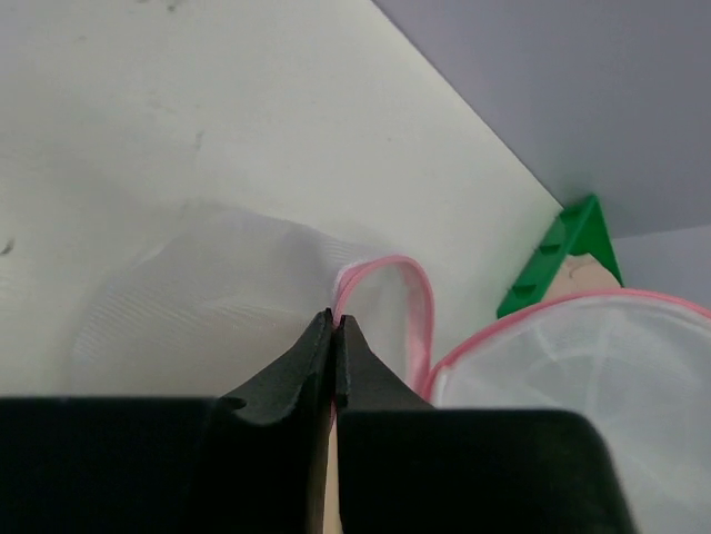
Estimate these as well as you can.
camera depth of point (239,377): 32 cm
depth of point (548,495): 3 cm
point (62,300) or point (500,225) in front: point (62,300)
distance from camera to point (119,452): 3 cm
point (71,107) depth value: 27 cm
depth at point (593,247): 83 cm
